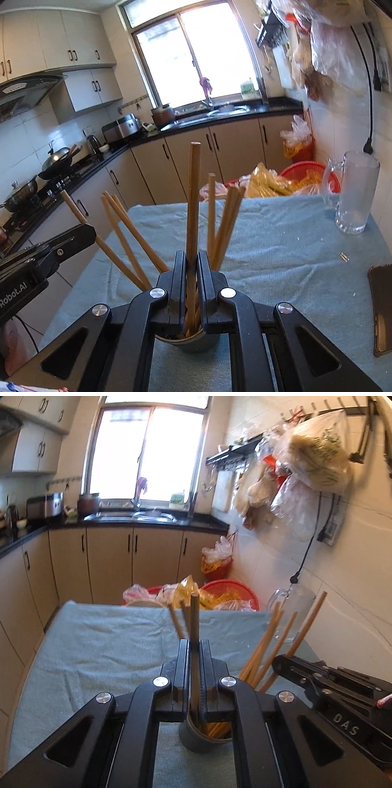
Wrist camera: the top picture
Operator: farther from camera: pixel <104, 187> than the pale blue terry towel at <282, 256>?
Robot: yep
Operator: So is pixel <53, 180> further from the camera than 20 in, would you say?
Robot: yep
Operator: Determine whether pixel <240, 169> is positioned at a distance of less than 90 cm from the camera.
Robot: nope
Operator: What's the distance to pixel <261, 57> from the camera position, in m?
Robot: 1.249
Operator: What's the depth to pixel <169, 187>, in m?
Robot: 1.664
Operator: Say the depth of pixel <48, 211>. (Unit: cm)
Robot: 77.3
